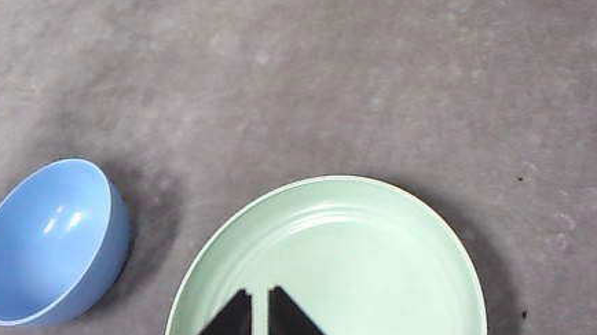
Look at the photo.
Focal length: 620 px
How far forward along the gripper's axis does the green plate near (361,251) sit relative to the gripper's fingertips? Spell it out. Answer: Two hundred thirty-nine millimetres
Sideways distance, fingertips to the bowl near (51,247)? Spell it out. Answer: Left by one hundred seventy-three millimetres
How far is the bowl near (51,247) in front of your fingers, counting only the gripper's forward direction? Spell it out. Answer: Three hundred fifty-six millimetres
